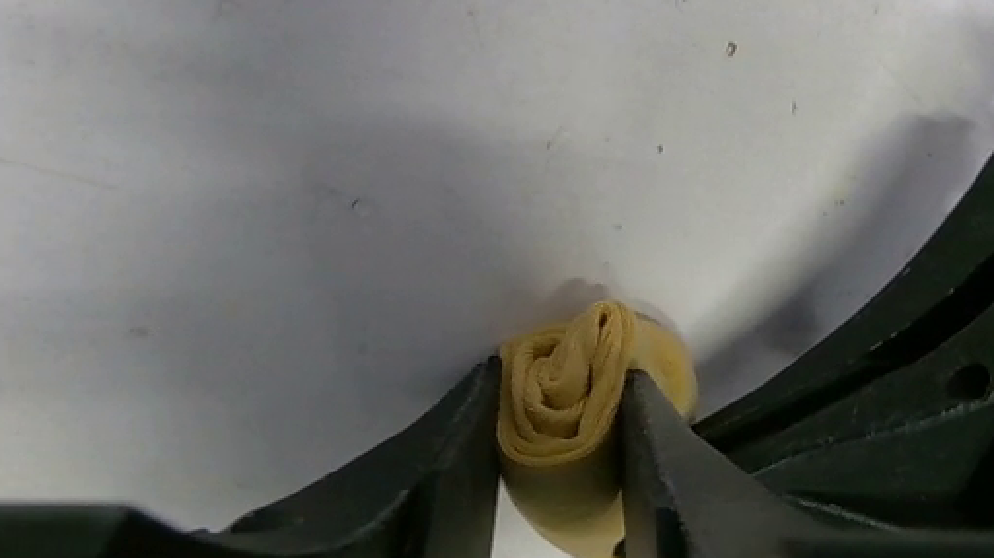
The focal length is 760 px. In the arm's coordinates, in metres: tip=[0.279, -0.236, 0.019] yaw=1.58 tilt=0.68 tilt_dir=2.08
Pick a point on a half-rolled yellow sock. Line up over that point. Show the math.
Half-rolled yellow sock: at (563, 383)
Where the gripper would land: (562, 383)
Gap right in the picture ≈ -0.004 m
Gap up in the picture ≈ 0.006 m
Picture right, in the arm's axes = (cos(yaw), sin(yaw)) = (cos(1.58), sin(1.58)) = (-0.009, 1.000)
Picture up, in the arm's axes = (-sin(yaw), cos(yaw)) = (-1.000, -0.009)
Move = gap right × picture right + gap up × picture up = -0.004 × (-0.009, 1.000) + 0.006 × (-1.000, -0.009) = (-0.006, -0.004) m
Target = tip + move = (0.279, -0.236) + (-0.006, -0.004) = (0.273, -0.240) m
Distance to move = √((-0.006)² + (-0.004)²) = 0.007 m
Already lined up (within 0.02 m)? 0.007 < 0.02, so yes
